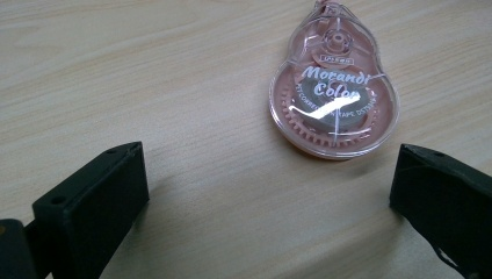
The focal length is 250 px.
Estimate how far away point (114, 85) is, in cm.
12.2
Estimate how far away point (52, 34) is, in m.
0.139
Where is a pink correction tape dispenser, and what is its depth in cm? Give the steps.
Pixel: (333, 99)
Endpoints: (285, 62), (397, 109)
Apparent size = sqrt((397 - 285)**2 + (109 - 62)**2) = 121 px
Actual size ~ 5.0 cm
Distance from the camera = focal length * actual size / apparent size = 250 * 5.0 / 121 = 10.3 cm
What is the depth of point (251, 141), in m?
0.108
